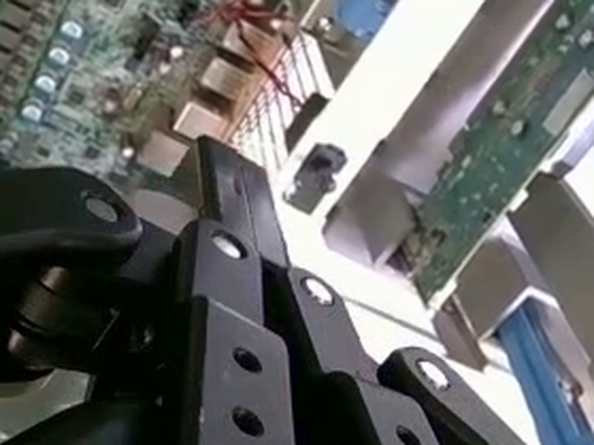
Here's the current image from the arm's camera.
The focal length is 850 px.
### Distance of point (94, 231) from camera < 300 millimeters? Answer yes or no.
yes

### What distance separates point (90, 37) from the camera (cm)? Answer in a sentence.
From where the picture was taken, point (90, 37) is about 33.4 centimeters away.

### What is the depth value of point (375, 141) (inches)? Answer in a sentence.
Relative to the camera, point (375, 141) sits at a depth of 8.2 inches.

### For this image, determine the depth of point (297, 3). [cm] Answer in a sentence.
The range from the camera to point (297, 3) is 24.5 centimeters.

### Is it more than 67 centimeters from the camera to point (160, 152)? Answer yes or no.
no

